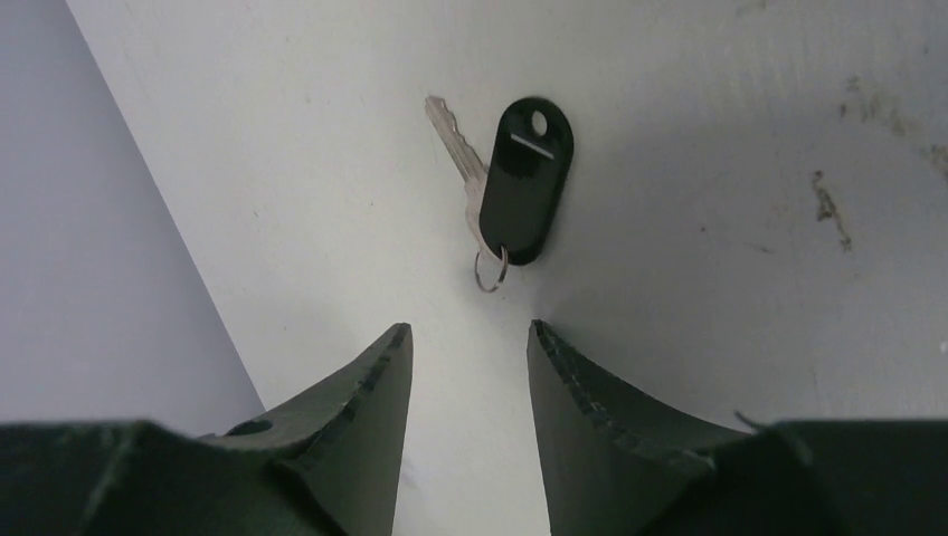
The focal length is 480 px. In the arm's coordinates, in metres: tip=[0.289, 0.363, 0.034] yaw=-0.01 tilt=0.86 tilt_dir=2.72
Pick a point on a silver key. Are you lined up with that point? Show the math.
Silver key: pixel (472, 168)
Going straight down, the gripper lands at: (509, 306)
Offset right in the picture ≈ -0.017 m
Offset up in the picture ≈ 0.043 m
Picture right, in the arm's axes = (cos(yaw), sin(yaw)) = (cos(-0.01), sin(-0.01)) = (1.000, -0.010)
Picture up, in the arm's axes = (-sin(yaw), cos(yaw)) = (0.010, 1.000)
Move = offset right × picture right + offset up × picture up = -0.017 × (1.000, -0.010) + 0.043 × (0.010, 1.000) = (-0.017, 0.043) m
New position = tip + move = (0.289, 0.363) + (-0.017, 0.043) = (0.272, 0.406) m
Distance to move = √((-0.017)² + 0.043²) = 0.046 m
Lined up (within 0.02 m)? 0.046 ≥ 0.02, so no
